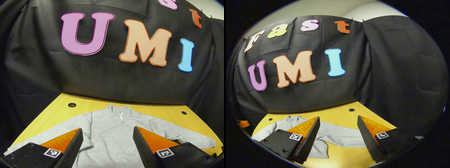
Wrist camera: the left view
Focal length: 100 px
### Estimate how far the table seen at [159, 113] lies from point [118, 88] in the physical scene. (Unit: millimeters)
332 millimeters

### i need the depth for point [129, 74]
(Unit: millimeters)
603 millimeters

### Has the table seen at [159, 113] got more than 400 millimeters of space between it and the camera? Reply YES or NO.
YES

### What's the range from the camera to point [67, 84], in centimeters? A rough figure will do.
63 centimeters

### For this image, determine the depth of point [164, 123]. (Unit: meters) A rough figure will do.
0.47 meters

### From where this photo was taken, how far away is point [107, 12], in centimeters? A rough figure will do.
43 centimeters

